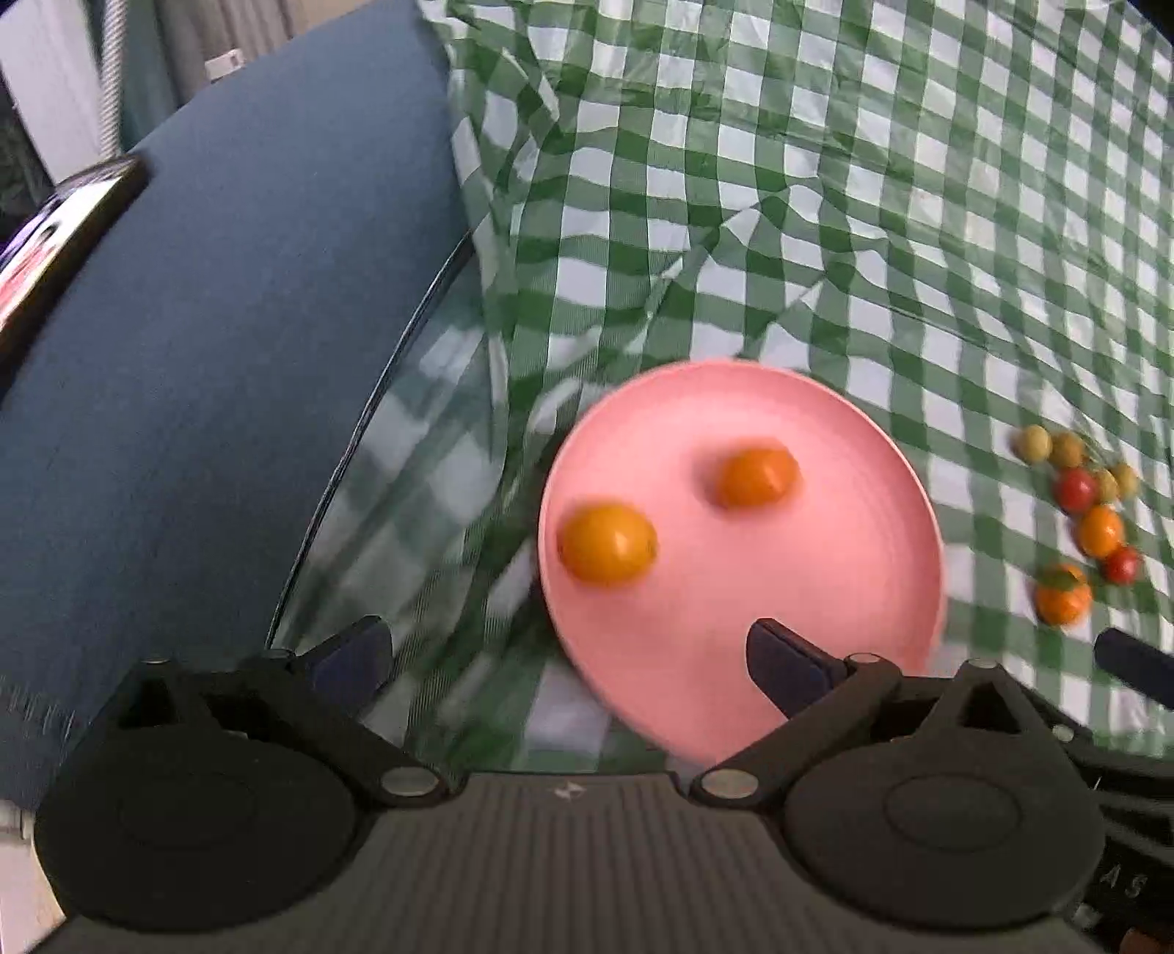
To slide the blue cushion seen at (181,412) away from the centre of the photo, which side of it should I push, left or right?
right
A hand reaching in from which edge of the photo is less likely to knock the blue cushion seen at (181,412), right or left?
right
